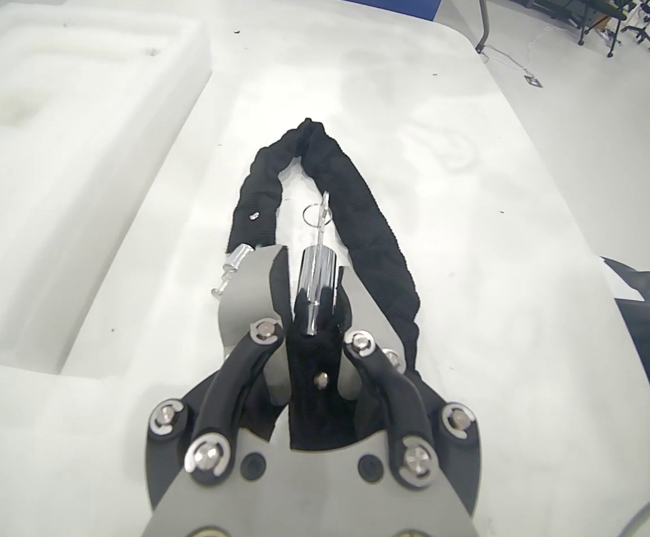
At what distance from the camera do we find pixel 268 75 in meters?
0.289

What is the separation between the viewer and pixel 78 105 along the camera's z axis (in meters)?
0.171

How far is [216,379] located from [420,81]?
40.7 cm

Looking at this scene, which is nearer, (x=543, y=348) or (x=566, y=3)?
(x=543, y=348)

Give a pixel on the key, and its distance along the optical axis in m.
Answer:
(324, 216), 0.194 m

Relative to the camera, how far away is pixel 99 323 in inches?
5.42

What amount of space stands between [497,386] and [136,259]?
0.231 m

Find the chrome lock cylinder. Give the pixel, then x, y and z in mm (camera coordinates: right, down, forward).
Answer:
(319,271), at (-3, 2, 124)

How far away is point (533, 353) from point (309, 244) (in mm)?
165

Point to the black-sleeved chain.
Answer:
(378,239)

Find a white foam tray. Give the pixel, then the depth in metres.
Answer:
(77, 223), 0.130 metres

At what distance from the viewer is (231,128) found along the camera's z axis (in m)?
0.235

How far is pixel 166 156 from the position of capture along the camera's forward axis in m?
0.207

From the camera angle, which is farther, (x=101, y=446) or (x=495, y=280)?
(x=495, y=280)

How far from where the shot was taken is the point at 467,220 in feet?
0.764

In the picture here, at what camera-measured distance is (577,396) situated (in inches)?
6.72

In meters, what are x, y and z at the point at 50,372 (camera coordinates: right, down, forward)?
(-0.134, 0.051, 0.120)

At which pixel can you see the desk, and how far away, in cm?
(508, 262), 21.7 cm

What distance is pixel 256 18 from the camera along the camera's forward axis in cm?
35.6

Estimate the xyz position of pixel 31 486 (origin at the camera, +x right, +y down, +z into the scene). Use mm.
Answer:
(-126, 94, 98)

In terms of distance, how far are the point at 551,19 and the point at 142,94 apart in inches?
194.55

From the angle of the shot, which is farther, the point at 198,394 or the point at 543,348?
the point at 543,348
